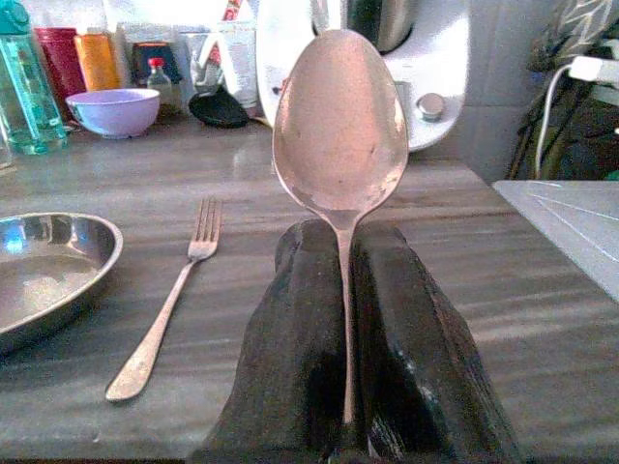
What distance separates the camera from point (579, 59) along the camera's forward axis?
0.52m

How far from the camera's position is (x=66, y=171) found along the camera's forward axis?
49.7 centimetres

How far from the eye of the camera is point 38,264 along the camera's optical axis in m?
0.29

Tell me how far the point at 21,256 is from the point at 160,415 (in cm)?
19.1

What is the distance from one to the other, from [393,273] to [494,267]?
258mm

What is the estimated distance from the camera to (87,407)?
0.627 feet

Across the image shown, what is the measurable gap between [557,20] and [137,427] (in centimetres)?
75.7

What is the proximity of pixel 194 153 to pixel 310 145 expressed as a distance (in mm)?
478

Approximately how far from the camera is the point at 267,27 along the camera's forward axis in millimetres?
548

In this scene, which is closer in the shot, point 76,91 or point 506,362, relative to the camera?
point 506,362

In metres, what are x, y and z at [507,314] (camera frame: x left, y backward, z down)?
(-0.126, -0.247, 0.055)

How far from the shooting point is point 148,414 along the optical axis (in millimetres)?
187

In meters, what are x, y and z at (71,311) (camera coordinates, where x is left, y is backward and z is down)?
(0.141, -0.233, 0.050)

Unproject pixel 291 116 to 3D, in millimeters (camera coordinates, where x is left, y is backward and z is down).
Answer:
(5, -119, -34)

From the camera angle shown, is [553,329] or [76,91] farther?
[76,91]

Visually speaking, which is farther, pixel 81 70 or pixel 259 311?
pixel 81 70

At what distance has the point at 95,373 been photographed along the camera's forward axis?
0.686 feet

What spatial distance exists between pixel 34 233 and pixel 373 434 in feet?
1.05

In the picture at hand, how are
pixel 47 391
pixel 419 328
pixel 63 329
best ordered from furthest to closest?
1. pixel 63 329
2. pixel 47 391
3. pixel 419 328

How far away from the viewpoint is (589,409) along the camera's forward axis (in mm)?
187

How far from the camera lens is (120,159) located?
0.54m

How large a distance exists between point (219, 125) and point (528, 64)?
55.2 centimetres

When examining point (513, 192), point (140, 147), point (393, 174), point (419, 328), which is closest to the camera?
point (419, 328)
